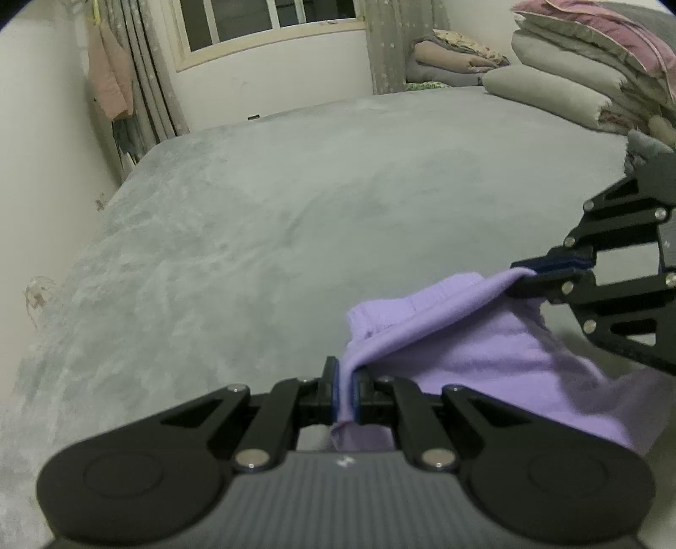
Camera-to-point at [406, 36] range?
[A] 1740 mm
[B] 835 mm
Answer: A
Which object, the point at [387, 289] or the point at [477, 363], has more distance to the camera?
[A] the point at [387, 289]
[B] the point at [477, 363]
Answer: A
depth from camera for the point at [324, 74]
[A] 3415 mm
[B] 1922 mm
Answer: B
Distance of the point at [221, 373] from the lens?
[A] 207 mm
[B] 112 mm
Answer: A
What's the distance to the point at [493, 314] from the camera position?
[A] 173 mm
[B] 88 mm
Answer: A
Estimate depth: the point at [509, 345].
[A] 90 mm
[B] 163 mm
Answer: B
